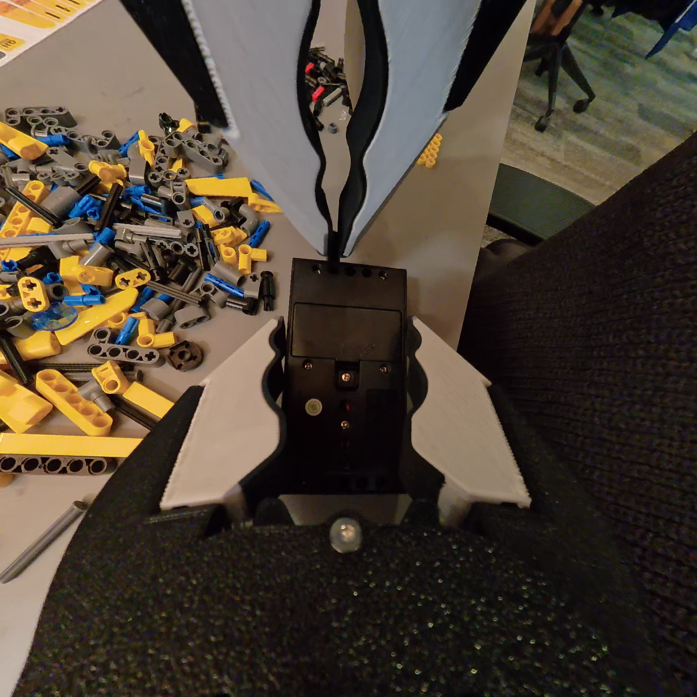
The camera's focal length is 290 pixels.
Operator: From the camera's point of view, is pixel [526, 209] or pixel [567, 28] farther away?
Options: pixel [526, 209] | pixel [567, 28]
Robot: pixel [567, 28]
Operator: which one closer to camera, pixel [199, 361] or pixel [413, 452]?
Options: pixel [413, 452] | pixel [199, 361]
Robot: pixel [413, 452]
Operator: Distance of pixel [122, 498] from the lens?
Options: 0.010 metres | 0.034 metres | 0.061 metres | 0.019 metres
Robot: 0.061 metres
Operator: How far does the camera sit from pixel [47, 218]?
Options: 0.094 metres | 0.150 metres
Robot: 0.150 metres
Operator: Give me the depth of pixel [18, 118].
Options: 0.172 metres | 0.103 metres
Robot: 0.172 metres
